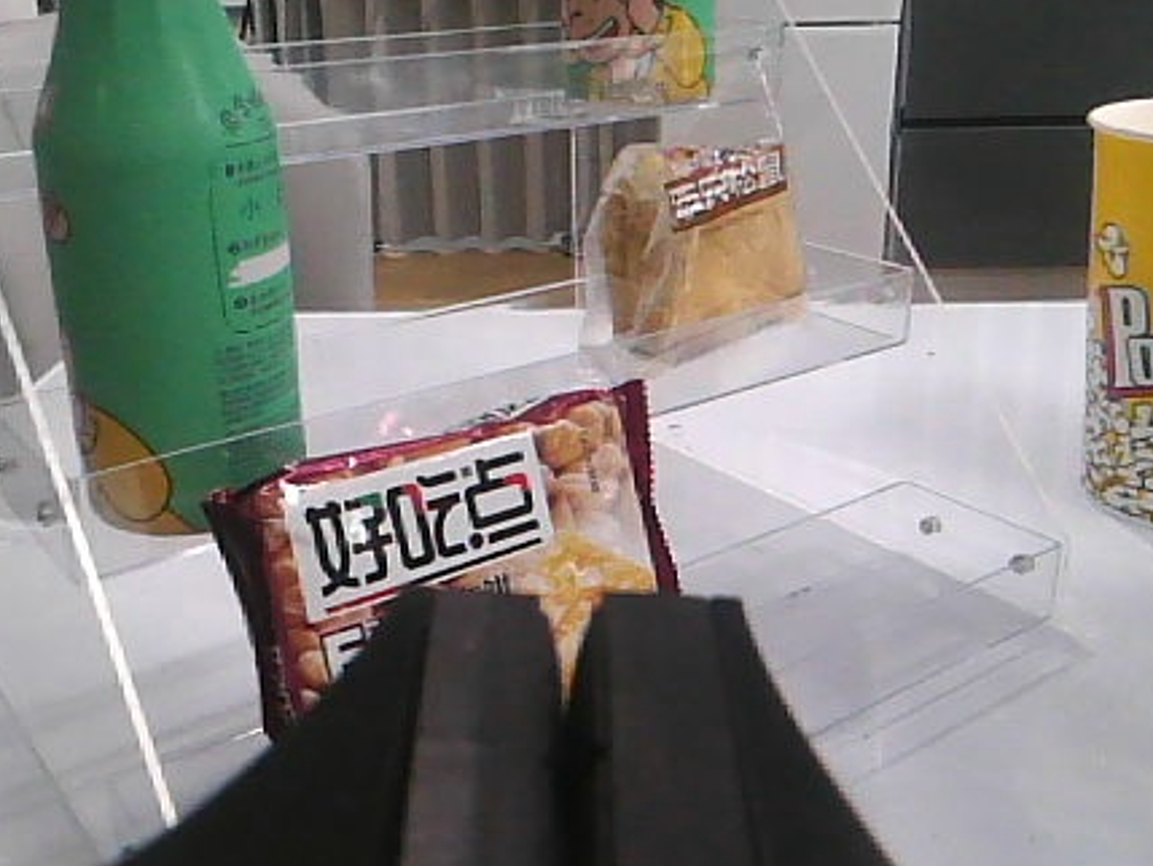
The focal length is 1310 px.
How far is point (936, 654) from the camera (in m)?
0.506
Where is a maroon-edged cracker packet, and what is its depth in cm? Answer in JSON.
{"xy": [466, 541], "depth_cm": 37.8}
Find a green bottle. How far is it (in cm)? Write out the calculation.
Location: (170, 205)
Edge pixels: (35, 177), (278, 148)
Span in the image = √((278 − 35)² + (177 − 148)²) = 245 px
Real span ≈ 6.5 cm
Distance from the camera = focal length × real span / span in the image = 1310 × 6.5 / 245 = 34.8 cm
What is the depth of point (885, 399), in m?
0.764
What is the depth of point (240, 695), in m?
0.490
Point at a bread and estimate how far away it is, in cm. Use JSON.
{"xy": [697, 240], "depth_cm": 48.8}
